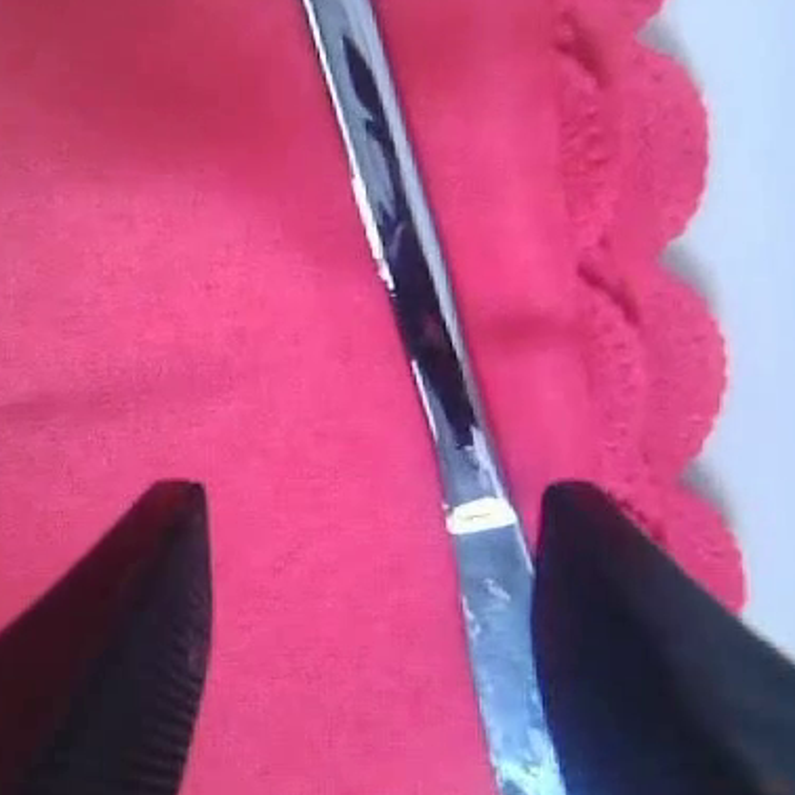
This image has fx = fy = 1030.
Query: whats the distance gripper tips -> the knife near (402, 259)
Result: roughly 5.5 centimeters
